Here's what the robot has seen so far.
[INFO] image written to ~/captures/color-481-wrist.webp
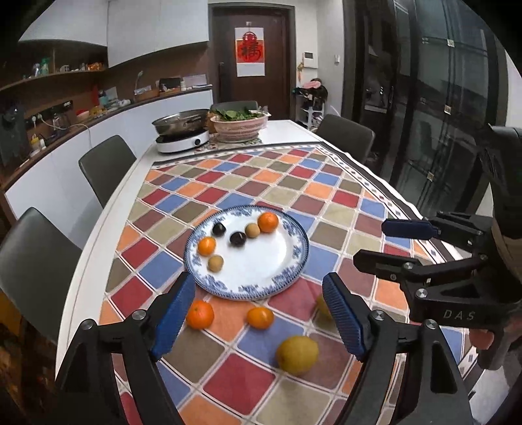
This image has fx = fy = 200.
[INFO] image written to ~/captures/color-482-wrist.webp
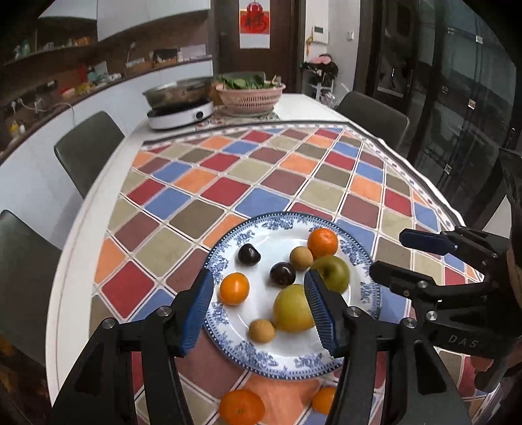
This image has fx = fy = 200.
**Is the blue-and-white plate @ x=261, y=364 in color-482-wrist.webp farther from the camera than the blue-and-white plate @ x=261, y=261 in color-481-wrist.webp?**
no

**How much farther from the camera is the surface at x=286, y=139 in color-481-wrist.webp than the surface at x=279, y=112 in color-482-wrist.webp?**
15.8 cm

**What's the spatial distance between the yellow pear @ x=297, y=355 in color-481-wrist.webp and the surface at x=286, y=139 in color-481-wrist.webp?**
82.6 cm

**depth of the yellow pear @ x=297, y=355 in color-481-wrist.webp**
17.7 cm

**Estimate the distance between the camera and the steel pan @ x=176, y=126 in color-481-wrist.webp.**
68.6 cm

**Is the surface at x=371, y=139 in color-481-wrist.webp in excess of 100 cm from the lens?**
no

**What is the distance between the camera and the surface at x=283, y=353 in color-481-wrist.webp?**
18.4 cm

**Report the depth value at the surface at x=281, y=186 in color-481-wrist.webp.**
51.6 cm

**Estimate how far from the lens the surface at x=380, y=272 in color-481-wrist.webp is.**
11.2 cm

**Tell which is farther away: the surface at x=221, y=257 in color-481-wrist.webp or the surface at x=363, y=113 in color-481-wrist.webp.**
the surface at x=363, y=113 in color-481-wrist.webp

